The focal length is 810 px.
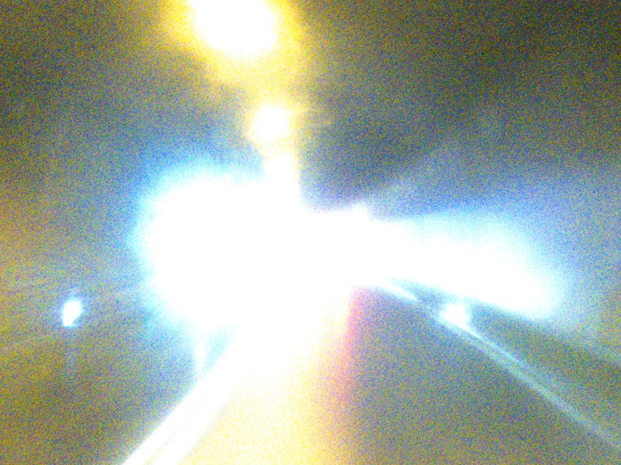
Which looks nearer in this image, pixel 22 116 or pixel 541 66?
pixel 541 66

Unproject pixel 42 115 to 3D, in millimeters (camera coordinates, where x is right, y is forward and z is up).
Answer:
(-5524, 17299, 2318)

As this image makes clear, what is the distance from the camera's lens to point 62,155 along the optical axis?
64.7ft

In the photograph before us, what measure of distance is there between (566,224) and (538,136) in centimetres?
220

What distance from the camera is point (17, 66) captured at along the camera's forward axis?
15604 mm

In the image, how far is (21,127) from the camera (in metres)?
16.8

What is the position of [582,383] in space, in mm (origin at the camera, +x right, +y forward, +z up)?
(2735, 7974, -1449)

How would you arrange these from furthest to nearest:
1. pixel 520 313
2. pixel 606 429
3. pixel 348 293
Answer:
pixel 348 293
pixel 520 313
pixel 606 429

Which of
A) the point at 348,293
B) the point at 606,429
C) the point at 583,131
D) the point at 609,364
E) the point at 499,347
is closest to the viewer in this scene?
the point at 606,429

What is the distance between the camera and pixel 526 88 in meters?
14.3

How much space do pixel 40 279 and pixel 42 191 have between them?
1869mm

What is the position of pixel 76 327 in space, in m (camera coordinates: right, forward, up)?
(-4.30, 15.34, -1.68)

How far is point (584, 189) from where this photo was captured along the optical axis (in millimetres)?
12606

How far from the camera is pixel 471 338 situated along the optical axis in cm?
1360

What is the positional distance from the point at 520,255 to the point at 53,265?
10766mm

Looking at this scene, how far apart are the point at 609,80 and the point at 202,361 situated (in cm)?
627

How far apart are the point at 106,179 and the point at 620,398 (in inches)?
718

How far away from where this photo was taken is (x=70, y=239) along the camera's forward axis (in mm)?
21035

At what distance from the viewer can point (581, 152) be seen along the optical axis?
41.5ft

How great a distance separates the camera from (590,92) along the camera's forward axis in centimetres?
1174

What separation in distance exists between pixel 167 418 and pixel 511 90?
35.9ft

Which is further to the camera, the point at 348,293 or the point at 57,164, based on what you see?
the point at 348,293
